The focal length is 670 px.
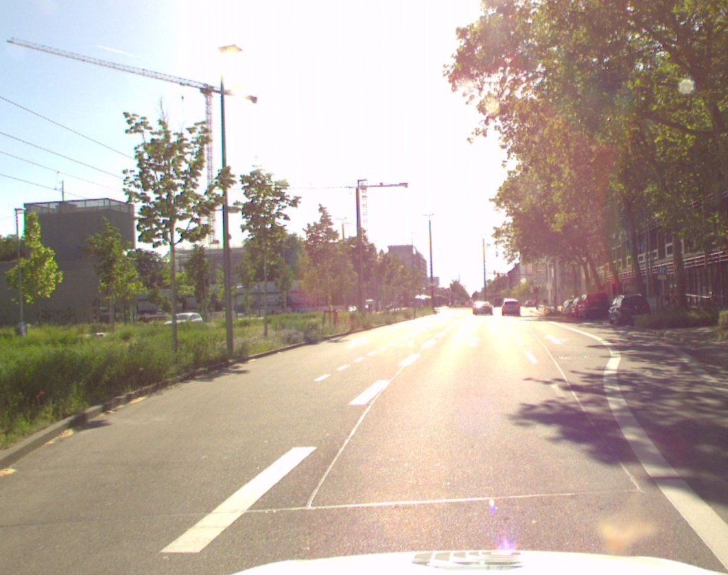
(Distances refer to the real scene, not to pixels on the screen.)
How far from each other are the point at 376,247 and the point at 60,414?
3546 cm

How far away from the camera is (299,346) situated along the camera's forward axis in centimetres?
2338

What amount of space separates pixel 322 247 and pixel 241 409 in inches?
892

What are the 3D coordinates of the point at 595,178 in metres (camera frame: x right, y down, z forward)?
(8.64, -3.98, 23.64)

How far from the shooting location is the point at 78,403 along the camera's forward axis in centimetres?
1035

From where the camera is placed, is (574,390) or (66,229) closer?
(574,390)

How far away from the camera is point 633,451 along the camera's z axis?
6.19 m

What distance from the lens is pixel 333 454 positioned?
6.88 meters

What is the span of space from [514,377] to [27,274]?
162ft

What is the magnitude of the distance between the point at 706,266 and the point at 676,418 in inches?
1773

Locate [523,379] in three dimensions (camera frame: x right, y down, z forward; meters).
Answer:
(3.05, 1.71, 12.21)

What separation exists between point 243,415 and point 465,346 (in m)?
12.5

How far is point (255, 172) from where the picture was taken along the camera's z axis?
75.1 feet

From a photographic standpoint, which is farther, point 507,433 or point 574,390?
point 574,390

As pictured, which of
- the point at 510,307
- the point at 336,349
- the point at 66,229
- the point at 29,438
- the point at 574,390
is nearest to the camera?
the point at 29,438

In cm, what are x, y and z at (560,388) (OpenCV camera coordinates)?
(334, 167, 1075)

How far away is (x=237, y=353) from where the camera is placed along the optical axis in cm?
1857

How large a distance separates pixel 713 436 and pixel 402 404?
448 cm

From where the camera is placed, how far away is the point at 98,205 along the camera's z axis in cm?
7299

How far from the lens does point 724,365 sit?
43.3ft

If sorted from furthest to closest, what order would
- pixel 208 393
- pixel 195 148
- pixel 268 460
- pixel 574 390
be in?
pixel 195 148
pixel 208 393
pixel 574 390
pixel 268 460

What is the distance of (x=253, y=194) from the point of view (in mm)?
23331
